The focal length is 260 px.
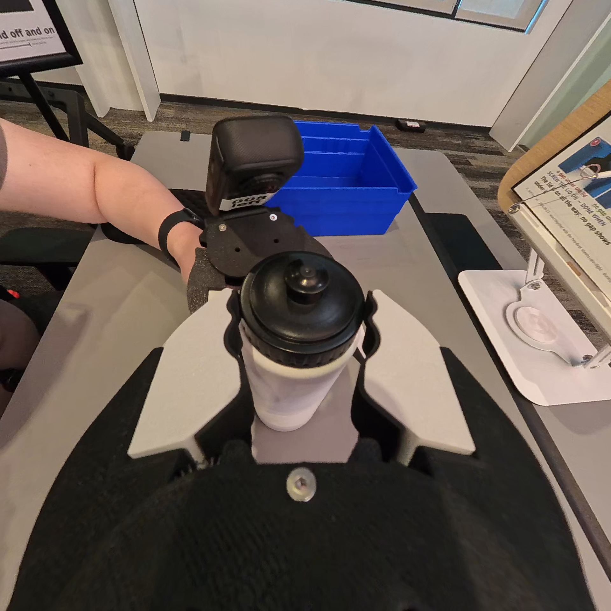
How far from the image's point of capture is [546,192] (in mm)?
308

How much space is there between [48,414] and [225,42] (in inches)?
111.96

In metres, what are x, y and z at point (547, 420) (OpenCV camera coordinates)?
(0.303, 0.144, 0.321)

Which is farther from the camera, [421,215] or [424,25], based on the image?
[424,25]

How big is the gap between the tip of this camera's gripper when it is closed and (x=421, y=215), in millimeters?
491

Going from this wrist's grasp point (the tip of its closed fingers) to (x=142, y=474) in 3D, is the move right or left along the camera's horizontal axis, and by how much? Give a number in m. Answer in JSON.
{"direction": "left", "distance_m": 0.034}

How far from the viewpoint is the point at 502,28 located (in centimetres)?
217.7

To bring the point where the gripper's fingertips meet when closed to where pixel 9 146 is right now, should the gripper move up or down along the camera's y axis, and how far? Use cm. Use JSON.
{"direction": "up", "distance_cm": 16.8}

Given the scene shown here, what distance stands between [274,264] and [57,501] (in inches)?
4.24

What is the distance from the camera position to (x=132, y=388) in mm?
75

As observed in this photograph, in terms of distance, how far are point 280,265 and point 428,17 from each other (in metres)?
3.164

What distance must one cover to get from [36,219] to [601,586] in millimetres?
2173

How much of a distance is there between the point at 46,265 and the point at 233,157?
1.963 ft

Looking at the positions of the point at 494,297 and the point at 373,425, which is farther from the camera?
the point at 494,297

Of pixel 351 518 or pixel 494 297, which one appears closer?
pixel 351 518

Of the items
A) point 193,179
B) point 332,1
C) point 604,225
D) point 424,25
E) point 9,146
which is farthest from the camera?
point 424,25

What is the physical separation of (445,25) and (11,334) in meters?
3.323

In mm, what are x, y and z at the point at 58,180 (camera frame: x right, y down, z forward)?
(-301, -152, 312)

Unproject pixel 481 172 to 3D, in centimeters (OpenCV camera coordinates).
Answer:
(156.8, -118.5, 228.7)

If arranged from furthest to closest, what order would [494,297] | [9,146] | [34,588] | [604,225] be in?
[494,297], [9,146], [604,225], [34,588]

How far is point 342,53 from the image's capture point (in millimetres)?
2175

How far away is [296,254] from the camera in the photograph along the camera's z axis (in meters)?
0.137

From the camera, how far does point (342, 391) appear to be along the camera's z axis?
311 millimetres

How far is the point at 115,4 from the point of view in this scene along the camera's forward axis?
1580mm

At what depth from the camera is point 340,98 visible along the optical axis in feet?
7.977

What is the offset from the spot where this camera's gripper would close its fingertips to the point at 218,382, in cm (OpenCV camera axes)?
(-2.4, 2.9, -6.9)

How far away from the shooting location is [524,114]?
96.73 inches
